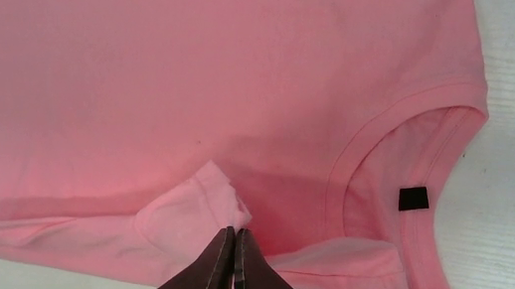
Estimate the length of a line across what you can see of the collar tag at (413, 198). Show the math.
True span ≈ 1.9 cm
Endpoints: (399, 200), (426, 197)
Apparent span = √((426 - 399)² + (200 - 197)²) = 27 px
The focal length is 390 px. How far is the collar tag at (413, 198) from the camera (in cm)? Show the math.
Depth = focal length · true span / apparent span = 390 · 1.9 / 27 = 27.4 cm
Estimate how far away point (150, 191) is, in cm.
39.0
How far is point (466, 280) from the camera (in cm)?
27.6
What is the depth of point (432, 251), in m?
0.282
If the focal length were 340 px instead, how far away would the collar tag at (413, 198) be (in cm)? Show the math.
Depth = focal length · true span / apparent span = 340 · 1.9 / 27 = 23.9 cm
